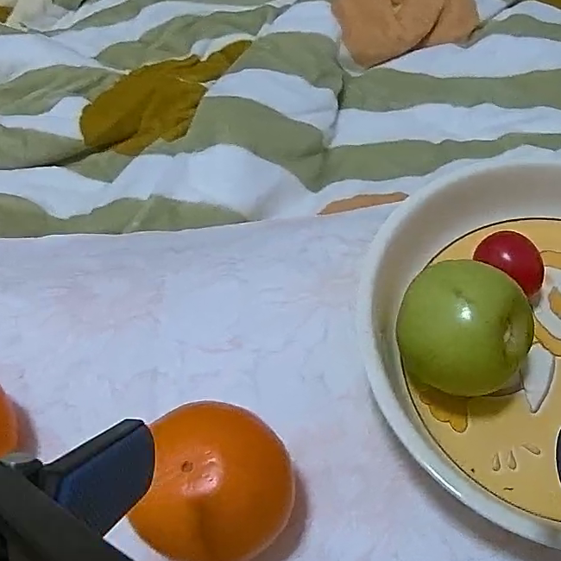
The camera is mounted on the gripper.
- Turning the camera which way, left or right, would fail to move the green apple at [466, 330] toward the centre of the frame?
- left
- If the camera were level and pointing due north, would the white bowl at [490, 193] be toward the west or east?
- east
